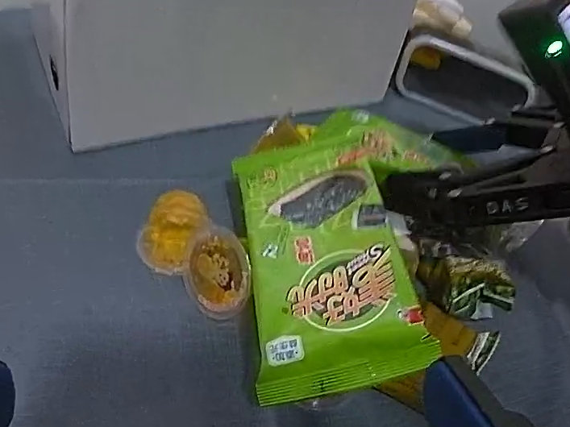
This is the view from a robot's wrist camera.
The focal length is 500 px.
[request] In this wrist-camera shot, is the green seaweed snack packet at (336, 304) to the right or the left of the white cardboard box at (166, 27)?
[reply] right
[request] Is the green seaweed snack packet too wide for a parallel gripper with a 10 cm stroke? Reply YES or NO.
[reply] NO
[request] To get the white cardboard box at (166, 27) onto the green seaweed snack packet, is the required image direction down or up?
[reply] down
